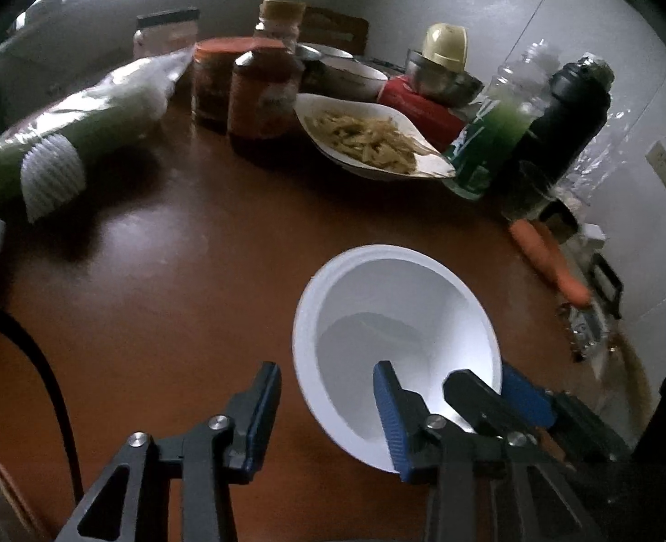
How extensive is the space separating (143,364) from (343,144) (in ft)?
0.838

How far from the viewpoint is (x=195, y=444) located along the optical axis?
60 mm

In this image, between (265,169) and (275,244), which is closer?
(275,244)

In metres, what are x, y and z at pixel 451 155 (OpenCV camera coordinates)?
(0.141, -0.140, 0.294)

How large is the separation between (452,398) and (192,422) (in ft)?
0.422

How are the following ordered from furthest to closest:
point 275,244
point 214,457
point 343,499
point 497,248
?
1. point 497,248
2. point 275,244
3. point 343,499
4. point 214,457

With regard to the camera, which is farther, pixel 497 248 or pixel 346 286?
pixel 497 248

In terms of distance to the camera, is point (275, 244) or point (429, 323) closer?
point (429, 323)

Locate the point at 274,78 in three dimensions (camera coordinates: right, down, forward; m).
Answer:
(-0.047, -0.159, 0.187)

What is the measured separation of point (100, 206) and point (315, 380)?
22.0 cm

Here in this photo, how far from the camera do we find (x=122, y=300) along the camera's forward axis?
0.137 meters

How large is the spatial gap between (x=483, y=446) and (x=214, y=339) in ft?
0.458

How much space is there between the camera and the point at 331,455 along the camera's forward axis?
12.6 cm

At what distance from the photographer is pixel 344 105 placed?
31.0cm

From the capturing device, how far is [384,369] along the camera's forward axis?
0.107 m

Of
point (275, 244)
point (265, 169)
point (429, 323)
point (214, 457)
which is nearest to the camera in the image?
point (214, 457)

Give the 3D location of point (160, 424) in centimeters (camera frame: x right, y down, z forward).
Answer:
(-9.0, 7.7, 10.8)

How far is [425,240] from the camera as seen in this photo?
0.243m

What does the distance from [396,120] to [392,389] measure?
0.344 meters

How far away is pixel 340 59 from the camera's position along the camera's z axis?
1.268 ft

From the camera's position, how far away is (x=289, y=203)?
219 millimetres

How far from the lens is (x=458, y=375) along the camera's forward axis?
0.108m

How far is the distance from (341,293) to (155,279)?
0.386ft
